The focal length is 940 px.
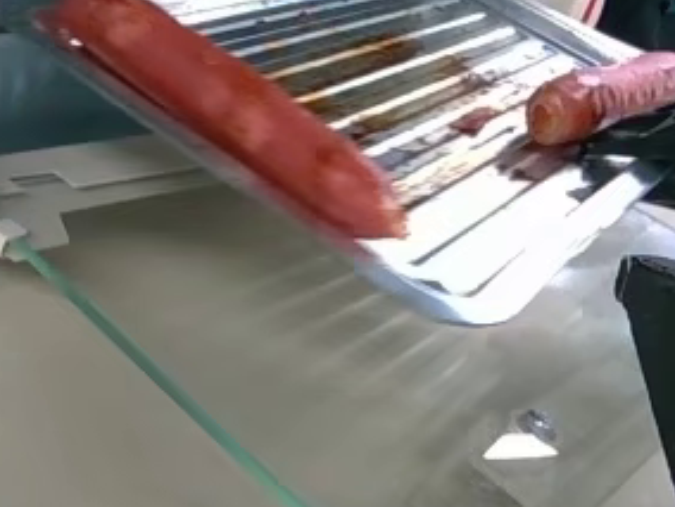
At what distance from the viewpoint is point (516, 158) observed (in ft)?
0.88

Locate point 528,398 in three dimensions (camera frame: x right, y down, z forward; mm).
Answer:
(58, 44, 295)

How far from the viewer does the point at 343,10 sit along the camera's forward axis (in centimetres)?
33.4

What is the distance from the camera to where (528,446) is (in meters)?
0.28

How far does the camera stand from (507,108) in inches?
11.89

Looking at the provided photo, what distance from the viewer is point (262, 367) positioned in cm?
26.7

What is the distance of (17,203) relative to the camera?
223mm

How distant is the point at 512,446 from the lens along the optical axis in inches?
10.74

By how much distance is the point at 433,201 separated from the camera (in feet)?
0.76

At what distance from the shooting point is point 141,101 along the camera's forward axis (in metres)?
0.22

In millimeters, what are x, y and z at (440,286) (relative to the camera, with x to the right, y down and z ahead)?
(20, 7, 192)

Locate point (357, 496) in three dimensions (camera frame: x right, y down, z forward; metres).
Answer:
(0.004, 0.060, 0.234)
